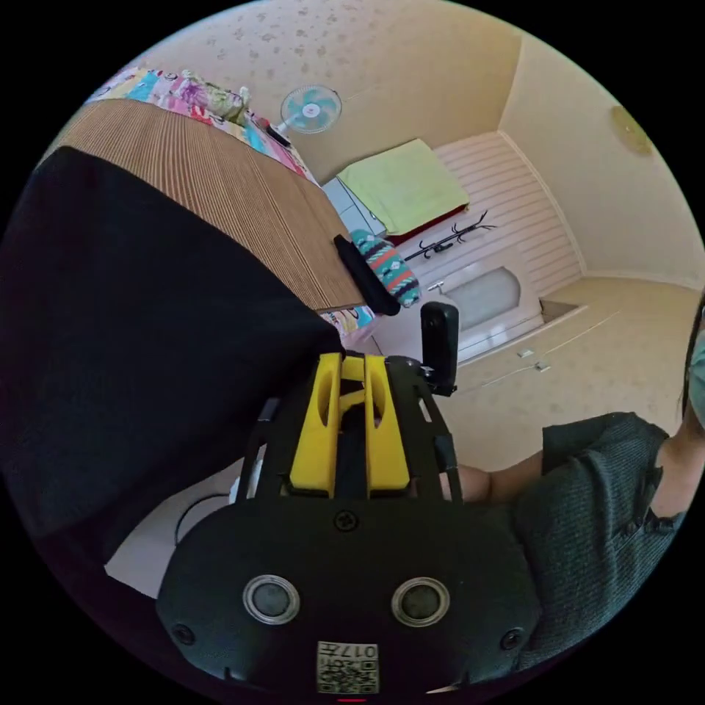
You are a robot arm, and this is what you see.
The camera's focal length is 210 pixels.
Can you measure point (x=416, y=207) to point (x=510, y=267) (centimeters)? ~119.6 centimeters
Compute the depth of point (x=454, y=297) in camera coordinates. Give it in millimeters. ~2081 millimeters
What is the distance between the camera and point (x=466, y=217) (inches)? ~66.5 inches
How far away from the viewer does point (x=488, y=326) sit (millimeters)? ~2054 millimeters
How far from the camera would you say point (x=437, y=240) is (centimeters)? ~185.9 centimeters
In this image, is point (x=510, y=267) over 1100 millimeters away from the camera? Yep
